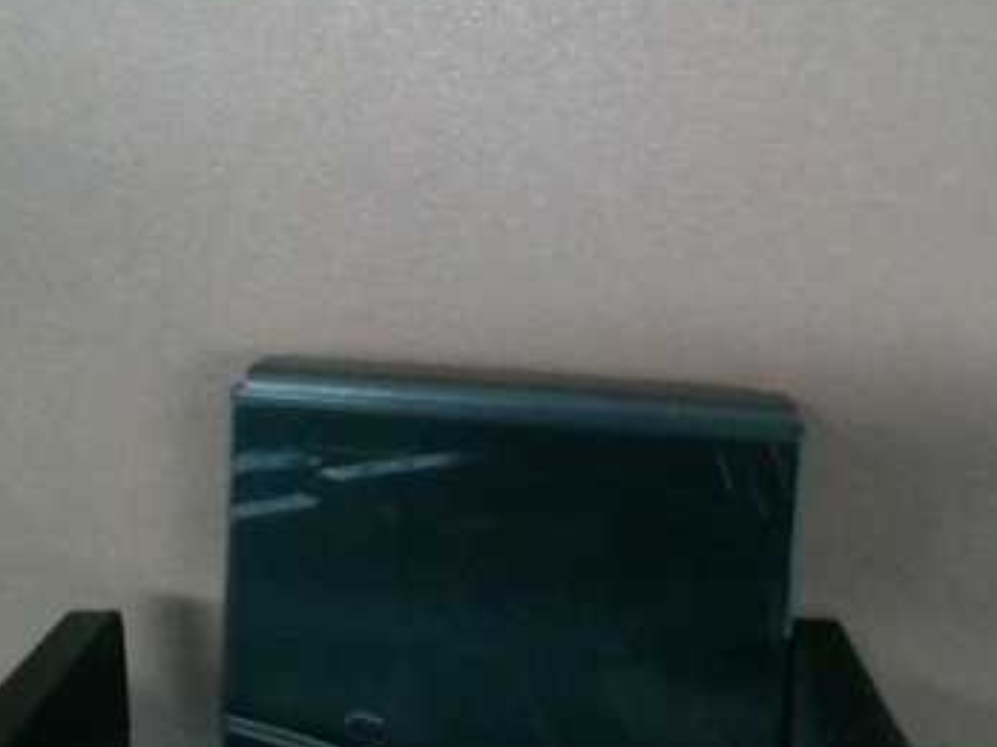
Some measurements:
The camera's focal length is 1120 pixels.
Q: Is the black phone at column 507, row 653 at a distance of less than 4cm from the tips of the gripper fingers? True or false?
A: True.
